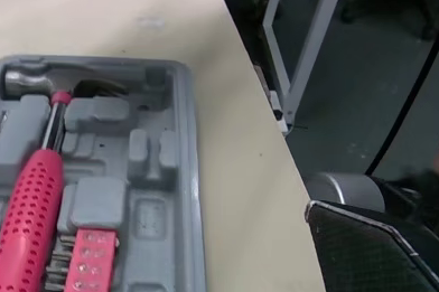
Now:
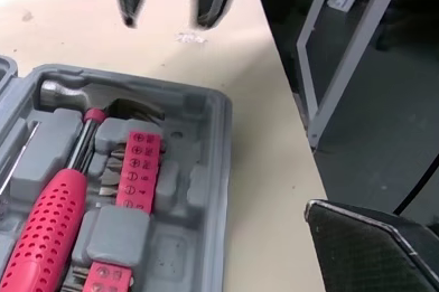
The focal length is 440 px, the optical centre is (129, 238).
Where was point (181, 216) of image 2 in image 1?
[156, 179]
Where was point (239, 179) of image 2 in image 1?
[207, 142]
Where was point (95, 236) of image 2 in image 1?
[77, 206]
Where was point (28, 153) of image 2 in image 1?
[1, 140]
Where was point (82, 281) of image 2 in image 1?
[70, 248]
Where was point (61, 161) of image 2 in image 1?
[34, 143]
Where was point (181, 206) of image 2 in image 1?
[155, 170]
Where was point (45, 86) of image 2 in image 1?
[8, 76]
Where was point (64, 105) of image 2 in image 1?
[30, 92]
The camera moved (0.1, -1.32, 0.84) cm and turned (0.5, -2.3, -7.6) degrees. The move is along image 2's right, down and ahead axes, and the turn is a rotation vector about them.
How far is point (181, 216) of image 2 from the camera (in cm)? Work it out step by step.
In image 1: (156, 179)
Lens distortion: small
Without the rotation = (156, 179) rotated by (-0.5, 2.3, 7.6) degrees = (181, 188)
Disparity in y = 188 - 216 = -28 px
Pixels from centre = 188 - 238 = -50 px
Depth = (focal length · move down - pixels from centre · move ahead) / disparity = (440 · (-1.32) - (-50) · 0.84) / (-28) = (-580.8 - (-42)) / (-28) = -538.8 / (-28) = 19.2 cm
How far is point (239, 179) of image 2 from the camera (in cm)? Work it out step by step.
In image 1: (207, 142)
Lens distortion: small
Without the rotation = (207, 142) rotated by (-0.5, 2.3, 7.6) degrees = (237, 158)
Disparity in y = 158 - 179 = -21 px
Pixels from centre = 158 - 238 = -80 px
Depth = (focal length · move down - pixels from centre · move ahead) / disparity = (440 · (-1.32) - (-80) · 0.84) / (-21) = (-580.8 - (-67.2)) / (-21) = -513.6 / (-21) = 24.5 cm
